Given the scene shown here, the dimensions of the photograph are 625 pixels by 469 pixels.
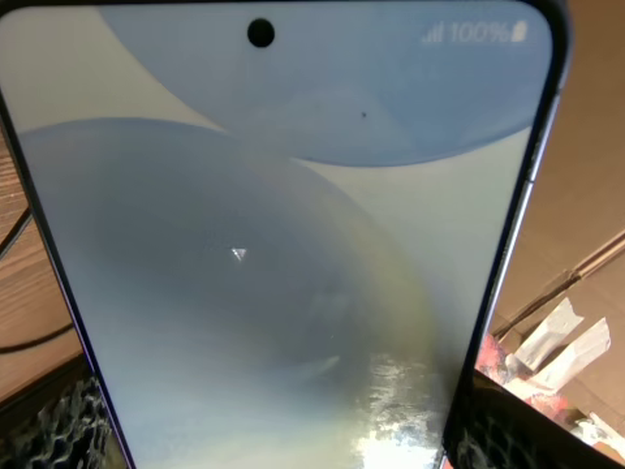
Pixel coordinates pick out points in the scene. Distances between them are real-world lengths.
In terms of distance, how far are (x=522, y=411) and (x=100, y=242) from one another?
0.251 ft

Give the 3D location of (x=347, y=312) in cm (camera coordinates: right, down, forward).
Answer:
(0.6, 1.4, 7.7)

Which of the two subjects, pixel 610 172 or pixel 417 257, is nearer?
pixel 417 257

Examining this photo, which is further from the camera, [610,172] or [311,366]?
[610,172]

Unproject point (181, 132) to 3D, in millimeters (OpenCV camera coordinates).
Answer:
(-19, -15, 61)

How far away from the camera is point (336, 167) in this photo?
0.06m

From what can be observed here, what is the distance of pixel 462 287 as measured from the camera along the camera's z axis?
0.07 m

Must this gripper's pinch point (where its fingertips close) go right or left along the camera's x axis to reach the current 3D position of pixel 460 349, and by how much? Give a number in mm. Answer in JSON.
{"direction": "right", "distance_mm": 34}

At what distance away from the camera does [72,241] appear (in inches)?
2.71

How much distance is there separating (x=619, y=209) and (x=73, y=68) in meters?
0.91

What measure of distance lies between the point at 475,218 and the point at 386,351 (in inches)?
1.20

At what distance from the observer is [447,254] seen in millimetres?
71

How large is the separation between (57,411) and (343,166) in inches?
2.44

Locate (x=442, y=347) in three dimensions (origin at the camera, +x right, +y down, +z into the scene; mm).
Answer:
(24, 21, 81)

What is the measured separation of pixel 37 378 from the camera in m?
0.39

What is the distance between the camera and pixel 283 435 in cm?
9.5

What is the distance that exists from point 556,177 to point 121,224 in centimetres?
88.2

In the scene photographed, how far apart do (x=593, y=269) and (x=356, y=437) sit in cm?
89.3

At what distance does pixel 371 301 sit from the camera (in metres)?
0.08

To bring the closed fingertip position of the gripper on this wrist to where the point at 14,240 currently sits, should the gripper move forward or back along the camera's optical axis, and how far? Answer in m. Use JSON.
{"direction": "forward", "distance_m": 0.148}

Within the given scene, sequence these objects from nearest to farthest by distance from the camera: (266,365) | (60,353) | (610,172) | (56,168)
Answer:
(56,168) → (266,365) → (60,353) → (610,172)

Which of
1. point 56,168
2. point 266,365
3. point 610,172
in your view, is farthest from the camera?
point 610,172

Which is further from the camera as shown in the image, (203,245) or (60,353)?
(60,353)

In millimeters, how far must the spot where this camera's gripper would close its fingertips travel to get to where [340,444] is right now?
19

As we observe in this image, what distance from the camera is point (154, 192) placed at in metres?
0.07

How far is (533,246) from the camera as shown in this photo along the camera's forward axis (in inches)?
33.97

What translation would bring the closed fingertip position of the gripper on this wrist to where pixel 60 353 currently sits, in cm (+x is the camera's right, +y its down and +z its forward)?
(-23.6, 8.1, 29.5)
